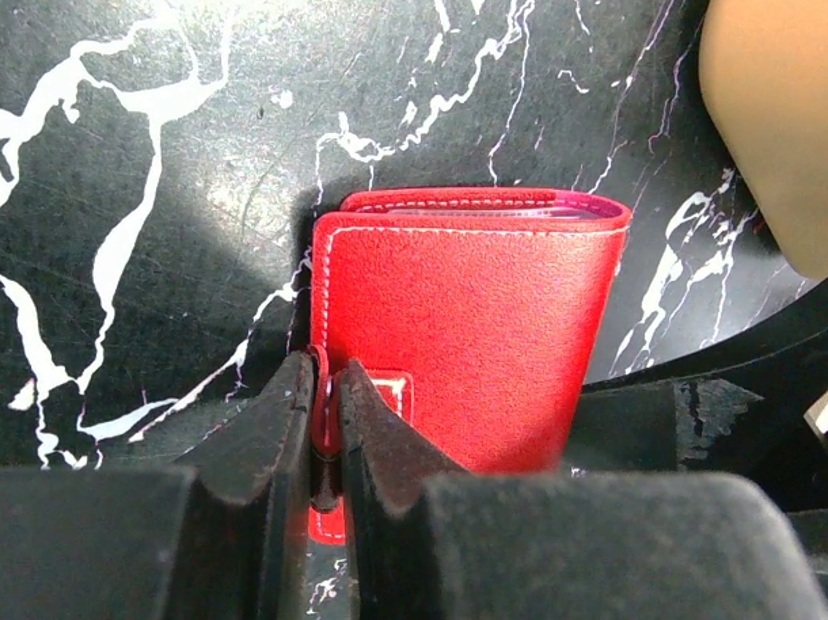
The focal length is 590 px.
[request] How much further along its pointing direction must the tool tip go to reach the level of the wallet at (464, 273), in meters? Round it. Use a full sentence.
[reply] Ignoring sideways offset, the wallet at (464, 273) is ahead of the fingertips along the tool axis by 0.01 m.
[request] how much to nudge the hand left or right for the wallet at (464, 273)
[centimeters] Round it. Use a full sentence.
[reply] Lining my fingers up with the wallet at (464, 273) takes a sideways move of 3 cm right.
